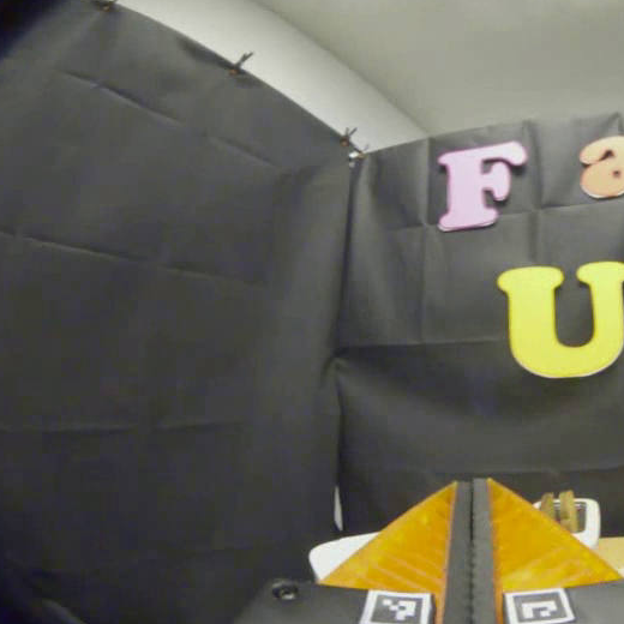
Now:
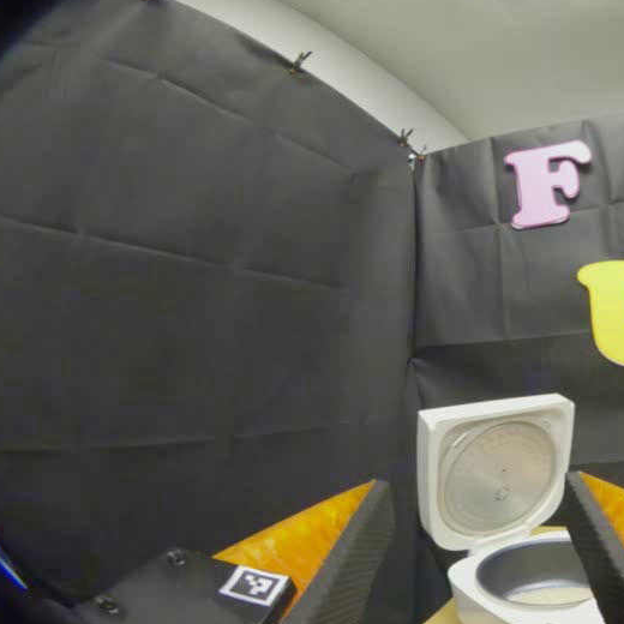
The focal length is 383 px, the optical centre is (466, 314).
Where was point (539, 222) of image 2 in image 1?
[466, 225]
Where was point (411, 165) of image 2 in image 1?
[351, 163]
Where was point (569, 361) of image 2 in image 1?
[486, 368]
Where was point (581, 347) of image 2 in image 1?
[498, 354]
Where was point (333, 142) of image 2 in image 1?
[267, 141]
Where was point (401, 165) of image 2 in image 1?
[341, 163]
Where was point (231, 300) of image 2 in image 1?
[152, 299]
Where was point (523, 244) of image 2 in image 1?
[449, 247]
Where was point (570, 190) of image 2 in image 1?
[500, 192]
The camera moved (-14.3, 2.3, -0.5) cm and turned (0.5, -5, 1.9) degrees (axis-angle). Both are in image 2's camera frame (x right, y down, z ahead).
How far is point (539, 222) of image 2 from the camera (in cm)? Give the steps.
Same point in image 1: (466, 225)
Lens distortion: too large to triangulate
Depth by eye: about 115.6 cm
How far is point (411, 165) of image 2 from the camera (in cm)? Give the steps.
Same point in image 1: (351, 163)
Lens distortion: too large to triangulate
Depth by eye: about 147.7 cm
